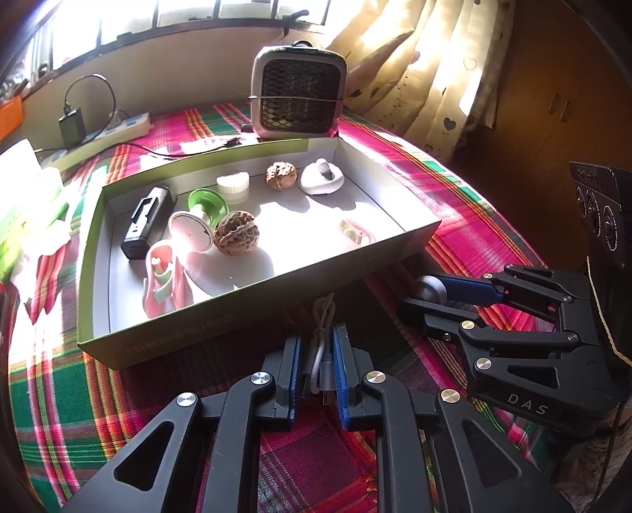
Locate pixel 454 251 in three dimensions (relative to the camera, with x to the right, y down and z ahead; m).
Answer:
(0.132, -0.016, 0.204)

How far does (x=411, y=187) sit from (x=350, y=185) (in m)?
0.087

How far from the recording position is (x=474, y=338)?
94 millimetres

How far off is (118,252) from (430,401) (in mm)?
209

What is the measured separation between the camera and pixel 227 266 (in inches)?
5.93

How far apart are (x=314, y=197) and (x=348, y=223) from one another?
0.055m

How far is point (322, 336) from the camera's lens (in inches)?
4.79

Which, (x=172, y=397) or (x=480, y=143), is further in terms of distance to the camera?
(x=480, y=143)

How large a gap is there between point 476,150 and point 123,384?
43.56 inches

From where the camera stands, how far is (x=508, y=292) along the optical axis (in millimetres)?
126

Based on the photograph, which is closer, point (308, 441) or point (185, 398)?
point (185, 398)

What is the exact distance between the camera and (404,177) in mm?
281

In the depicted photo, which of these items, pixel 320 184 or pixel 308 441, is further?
pixel 320 184

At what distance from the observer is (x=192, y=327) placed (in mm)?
102

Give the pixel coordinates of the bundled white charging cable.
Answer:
(321, 347)

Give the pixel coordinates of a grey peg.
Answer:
(322, 180)

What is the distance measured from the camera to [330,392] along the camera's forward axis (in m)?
0.098

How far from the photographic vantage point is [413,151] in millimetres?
363

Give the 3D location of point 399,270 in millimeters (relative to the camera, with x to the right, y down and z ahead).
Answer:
(63, 1, 176)
